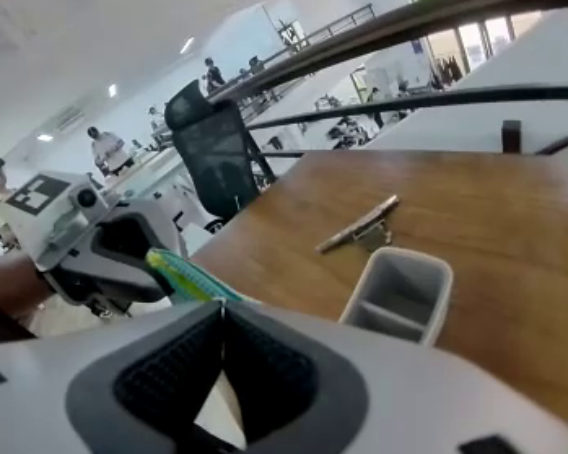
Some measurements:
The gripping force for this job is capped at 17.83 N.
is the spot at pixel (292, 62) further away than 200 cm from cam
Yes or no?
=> No
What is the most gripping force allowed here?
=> 17.83 N
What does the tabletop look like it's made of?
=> It appears to be made of brown wood or a wood-look laminate.
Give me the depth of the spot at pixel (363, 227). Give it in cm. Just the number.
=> 44.6
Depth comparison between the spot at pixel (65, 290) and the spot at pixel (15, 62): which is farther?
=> spot at pixel (15, 62)
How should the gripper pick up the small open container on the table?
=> Grasp it gently by one of its side walls and keep it level so nothing inside spills.
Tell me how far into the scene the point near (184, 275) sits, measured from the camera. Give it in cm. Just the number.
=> 13.8
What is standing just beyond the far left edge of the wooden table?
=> It is a dark office chair with a mesh back.
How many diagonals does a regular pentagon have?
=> A regular pentagon has five diagonals.
